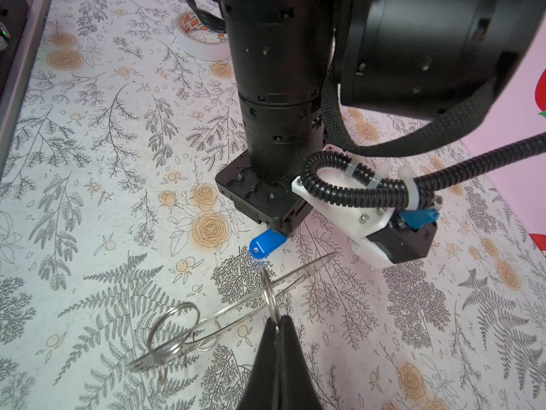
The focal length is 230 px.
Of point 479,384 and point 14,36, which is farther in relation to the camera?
point 14,36

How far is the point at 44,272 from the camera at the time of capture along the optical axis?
0.199m

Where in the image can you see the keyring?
(240, 304)

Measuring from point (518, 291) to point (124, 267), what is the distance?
50.4 cm

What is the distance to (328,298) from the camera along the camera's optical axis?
0.249 m

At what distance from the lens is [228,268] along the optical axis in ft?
0.777

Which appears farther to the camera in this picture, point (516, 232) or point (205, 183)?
point (516, 232)

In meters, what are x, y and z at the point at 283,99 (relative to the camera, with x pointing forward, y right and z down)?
(0.121, 0.005, -0.053)

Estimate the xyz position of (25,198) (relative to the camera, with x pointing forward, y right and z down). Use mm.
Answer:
(220, -230, -6)

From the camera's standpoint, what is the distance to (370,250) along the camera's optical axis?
0.160 meters

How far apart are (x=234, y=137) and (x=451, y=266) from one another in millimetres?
344

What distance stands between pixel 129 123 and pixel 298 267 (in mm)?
260

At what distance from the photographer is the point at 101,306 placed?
0.198 metres

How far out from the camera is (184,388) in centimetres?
18.8

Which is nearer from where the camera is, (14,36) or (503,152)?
(503,152)

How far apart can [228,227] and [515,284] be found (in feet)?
1.370

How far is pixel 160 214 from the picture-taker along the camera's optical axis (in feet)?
0.803

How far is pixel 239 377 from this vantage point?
0.200 m

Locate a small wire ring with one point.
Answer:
(269, 295)
